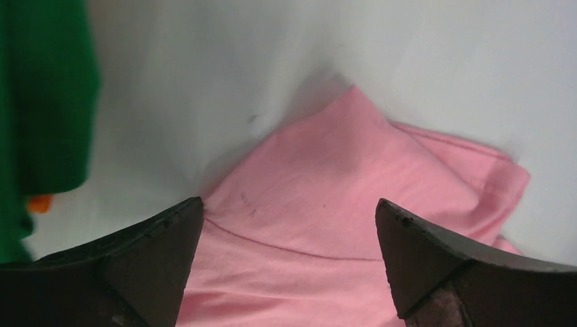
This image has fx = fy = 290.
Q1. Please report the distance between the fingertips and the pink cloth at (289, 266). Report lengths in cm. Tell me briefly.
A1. Estimated at 5.4 cm.

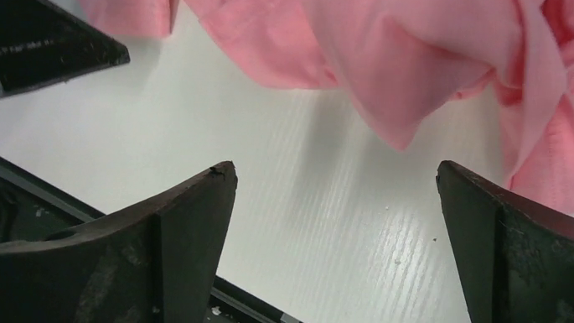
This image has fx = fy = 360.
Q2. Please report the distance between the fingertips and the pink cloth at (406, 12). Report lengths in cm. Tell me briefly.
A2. Estimated at 8.0 cm.

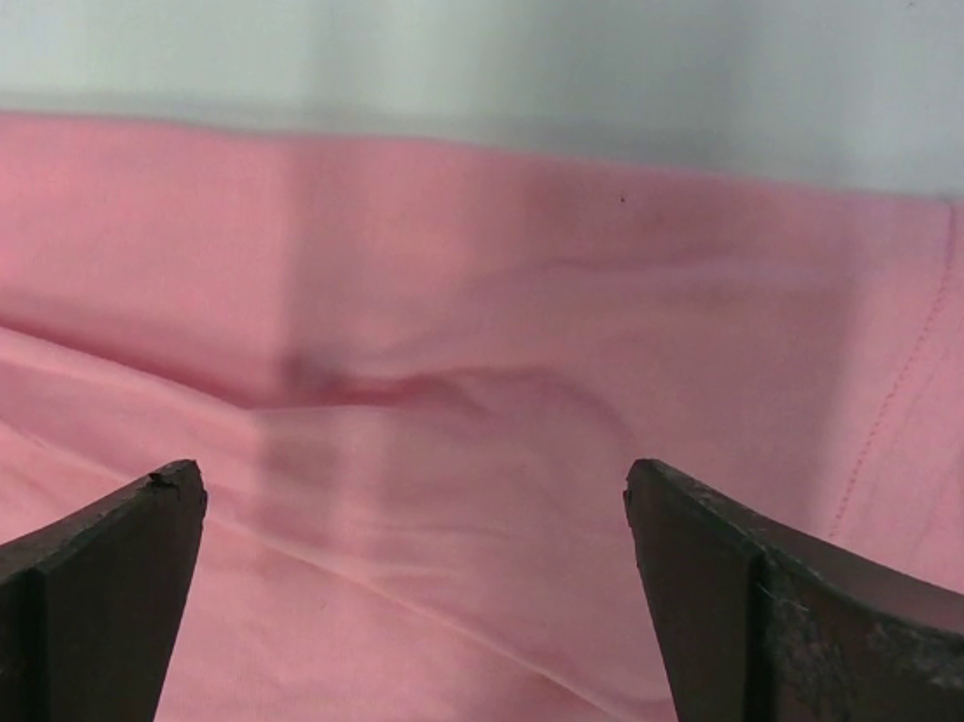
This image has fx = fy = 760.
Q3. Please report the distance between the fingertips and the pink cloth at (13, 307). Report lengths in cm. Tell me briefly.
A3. Estimated at 16.5 cm.

